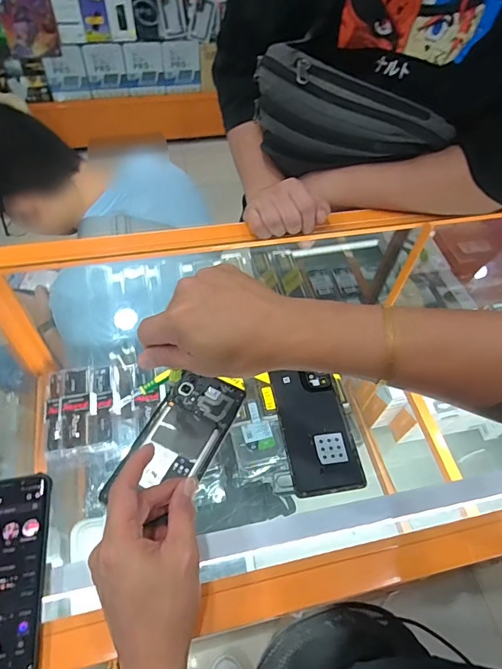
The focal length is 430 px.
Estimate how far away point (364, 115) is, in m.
0.561
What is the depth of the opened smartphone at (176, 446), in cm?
41.7
